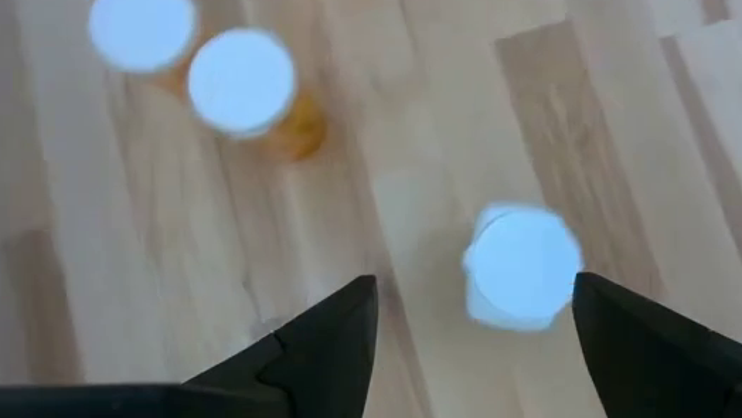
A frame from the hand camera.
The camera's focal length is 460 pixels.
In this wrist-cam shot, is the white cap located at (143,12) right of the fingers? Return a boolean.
False
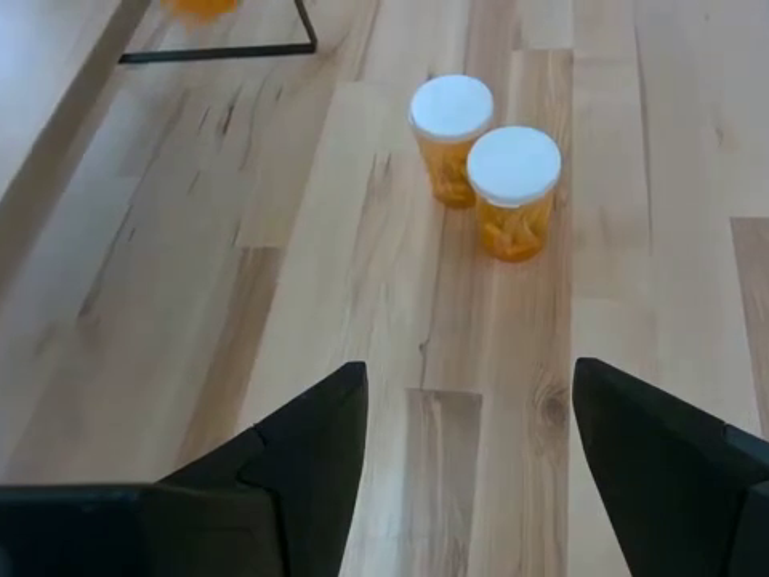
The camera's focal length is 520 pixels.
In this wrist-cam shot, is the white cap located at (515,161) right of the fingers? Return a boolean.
True
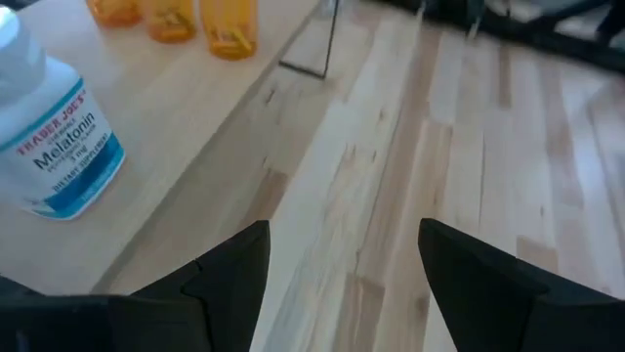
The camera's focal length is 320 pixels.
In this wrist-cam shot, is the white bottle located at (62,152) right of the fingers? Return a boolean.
False
